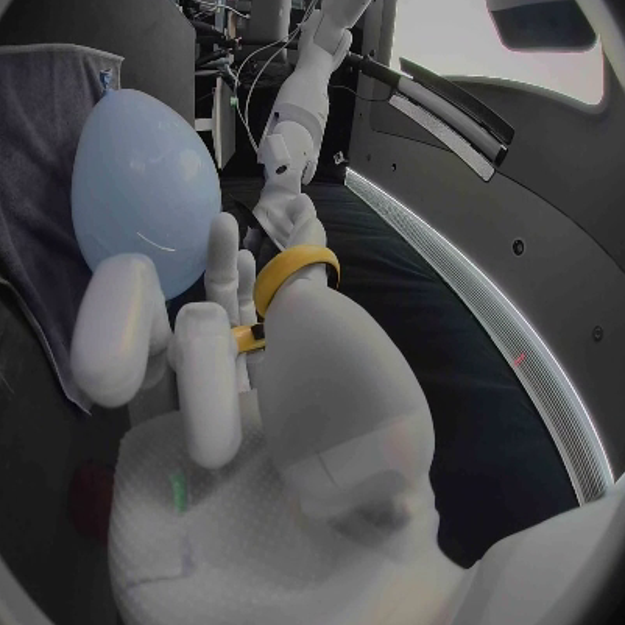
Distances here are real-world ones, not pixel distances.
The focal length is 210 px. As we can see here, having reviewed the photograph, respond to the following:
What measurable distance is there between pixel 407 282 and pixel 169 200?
149.0cm

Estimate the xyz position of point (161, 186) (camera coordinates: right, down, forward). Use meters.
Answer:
(-0.125, -0.083, 0.131)

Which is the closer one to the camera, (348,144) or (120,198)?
(120,198)

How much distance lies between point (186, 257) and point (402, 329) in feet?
3.656

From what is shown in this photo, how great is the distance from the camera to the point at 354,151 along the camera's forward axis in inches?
95.30

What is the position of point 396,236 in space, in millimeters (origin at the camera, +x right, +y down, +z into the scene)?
(826, -575, 1890)

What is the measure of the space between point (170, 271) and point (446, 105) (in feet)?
2.282

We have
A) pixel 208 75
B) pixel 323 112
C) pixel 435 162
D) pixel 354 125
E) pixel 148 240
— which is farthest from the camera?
pixel 354 125

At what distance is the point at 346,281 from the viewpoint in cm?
124.4

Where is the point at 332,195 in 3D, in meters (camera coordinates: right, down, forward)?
(0.256, -1.096, 2.300)

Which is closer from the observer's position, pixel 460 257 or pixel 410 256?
pixel 460 257

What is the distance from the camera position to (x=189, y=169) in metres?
0.149

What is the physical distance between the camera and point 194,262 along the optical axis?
0.189 metres

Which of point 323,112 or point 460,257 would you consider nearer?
point 323,112

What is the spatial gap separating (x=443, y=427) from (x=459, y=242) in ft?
3.619

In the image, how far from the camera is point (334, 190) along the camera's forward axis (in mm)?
2450

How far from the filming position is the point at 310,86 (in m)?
0.294

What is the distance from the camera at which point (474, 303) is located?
1255 mm

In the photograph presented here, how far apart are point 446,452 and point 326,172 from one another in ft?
9.070

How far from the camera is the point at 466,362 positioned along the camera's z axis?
3.342 feet

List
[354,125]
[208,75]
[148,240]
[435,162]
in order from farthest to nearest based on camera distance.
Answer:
[354,125] → [435,162] → [208,75] → [148,240]

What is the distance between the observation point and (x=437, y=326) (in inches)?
45.92

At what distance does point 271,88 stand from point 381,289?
2.172m
